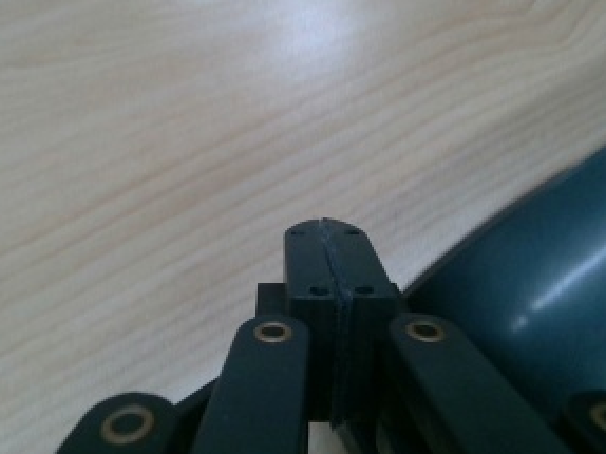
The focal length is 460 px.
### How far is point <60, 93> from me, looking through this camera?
Roughly 203 millimeters.

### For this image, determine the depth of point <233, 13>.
Around 233 millimeters.

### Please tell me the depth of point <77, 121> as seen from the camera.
About 194 millimeters.

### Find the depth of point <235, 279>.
I'd estimate 154 millimeters.

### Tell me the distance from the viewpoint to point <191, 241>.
Approximately 161 millimeters.

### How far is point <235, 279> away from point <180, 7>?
approx 162 millimeters

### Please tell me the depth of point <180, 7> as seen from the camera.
The depth is 237 millimeters.

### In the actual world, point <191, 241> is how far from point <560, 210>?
My estimate is 129 millimeters.

